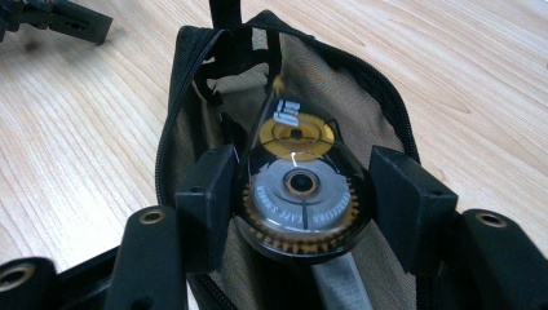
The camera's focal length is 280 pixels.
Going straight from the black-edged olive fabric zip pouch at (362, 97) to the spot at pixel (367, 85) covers 5 millimeters.
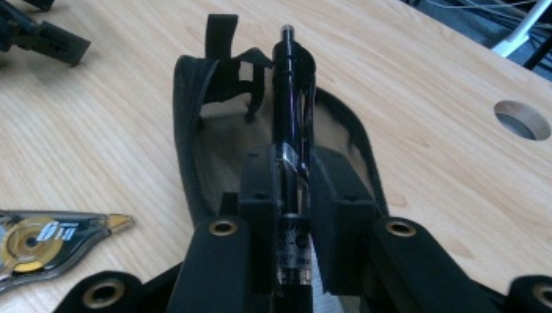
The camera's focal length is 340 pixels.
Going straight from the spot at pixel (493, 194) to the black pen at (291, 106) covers 208 millimeters.
